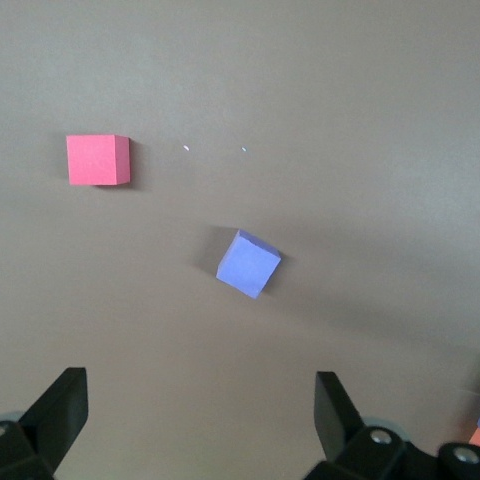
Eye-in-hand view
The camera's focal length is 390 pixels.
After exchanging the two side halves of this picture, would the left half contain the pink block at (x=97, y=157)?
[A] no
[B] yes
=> [A] no
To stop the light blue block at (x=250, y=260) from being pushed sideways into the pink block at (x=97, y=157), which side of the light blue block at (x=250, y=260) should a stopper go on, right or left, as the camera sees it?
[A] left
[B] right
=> [A] left
